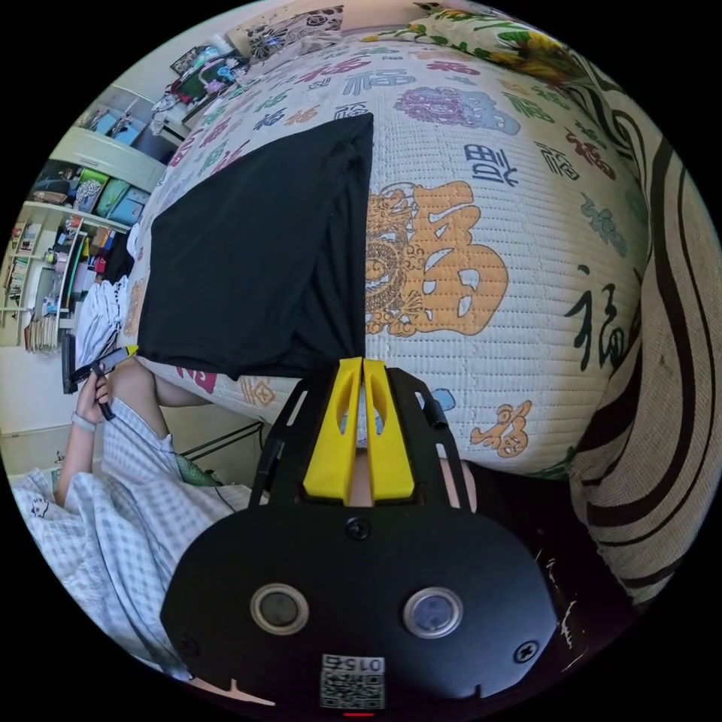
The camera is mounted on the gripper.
What distance is the point at (456, 237) from the camera at in meters? Answer in a sentence.
It's about 0.16 m away.

What distance is the point at (329, 481) from the camera at in meters? Answer in a sentence.
It's about 0.06 m away.

What distance is the point at (415, 309) from the camera at in meters? Answer in a sentence.
It's about 0.17 m away.

What distance is the point at (492, 231) from the camera at in meters? Answer in a sentence.
It's about 0.15 m away.

